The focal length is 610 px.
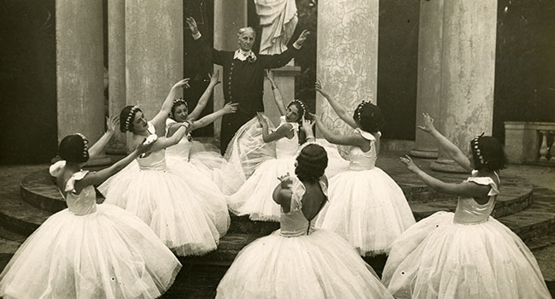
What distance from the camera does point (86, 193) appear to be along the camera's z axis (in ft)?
16.4

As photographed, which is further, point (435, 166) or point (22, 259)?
point (435, 166)

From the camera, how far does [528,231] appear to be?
729 cm

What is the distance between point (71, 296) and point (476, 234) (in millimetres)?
3194

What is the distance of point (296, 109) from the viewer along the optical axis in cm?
712

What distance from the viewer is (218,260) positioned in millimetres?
6184

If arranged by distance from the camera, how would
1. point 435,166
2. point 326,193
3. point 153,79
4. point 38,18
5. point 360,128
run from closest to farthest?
point 326,193 → point 360,128 → point 153,79 → point 435,166 → point 38,18

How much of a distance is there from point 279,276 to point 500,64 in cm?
1233

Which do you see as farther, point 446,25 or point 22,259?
point 446,25

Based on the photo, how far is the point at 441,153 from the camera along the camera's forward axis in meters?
9.53

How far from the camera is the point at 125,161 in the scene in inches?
197

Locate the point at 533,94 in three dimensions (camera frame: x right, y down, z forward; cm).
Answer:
(611, -132, 1447)

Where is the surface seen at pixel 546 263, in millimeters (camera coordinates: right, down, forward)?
(2951, 1249, 6633)

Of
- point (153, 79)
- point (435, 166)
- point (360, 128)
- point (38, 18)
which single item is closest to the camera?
point (360, 128)

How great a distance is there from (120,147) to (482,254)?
8.69 meters

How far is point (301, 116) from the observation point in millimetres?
7219

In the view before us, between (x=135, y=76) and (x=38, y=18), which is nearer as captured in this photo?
(x=135, y=76)

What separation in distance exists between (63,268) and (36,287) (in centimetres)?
26

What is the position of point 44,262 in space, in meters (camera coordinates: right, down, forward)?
(-1.83, 0.89, 4.75)

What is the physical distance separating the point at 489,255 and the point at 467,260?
0.19 metres

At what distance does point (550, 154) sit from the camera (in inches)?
534

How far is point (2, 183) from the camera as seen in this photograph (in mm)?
10812

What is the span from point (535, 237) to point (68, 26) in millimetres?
7752
